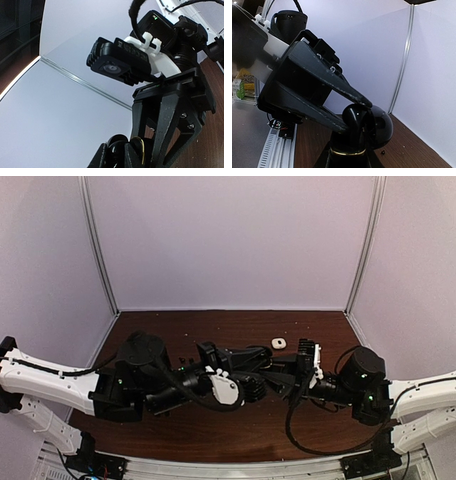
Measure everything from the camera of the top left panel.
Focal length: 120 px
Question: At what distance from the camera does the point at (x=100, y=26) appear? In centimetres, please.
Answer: roughly 58.2 cm

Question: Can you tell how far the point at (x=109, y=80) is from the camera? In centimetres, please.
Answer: roughly 84.9 cm

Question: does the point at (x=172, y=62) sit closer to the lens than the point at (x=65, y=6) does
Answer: yes

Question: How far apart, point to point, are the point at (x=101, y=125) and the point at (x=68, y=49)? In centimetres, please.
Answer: roughly 58.6 cm

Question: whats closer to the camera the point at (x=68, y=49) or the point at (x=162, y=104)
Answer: the point at (x=162, y=104)

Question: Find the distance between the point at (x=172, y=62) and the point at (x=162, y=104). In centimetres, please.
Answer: roughly 4.6 cm

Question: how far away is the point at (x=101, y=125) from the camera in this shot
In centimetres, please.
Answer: roughly 79.8 cm

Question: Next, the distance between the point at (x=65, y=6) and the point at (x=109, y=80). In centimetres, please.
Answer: roughly 58.3 cm

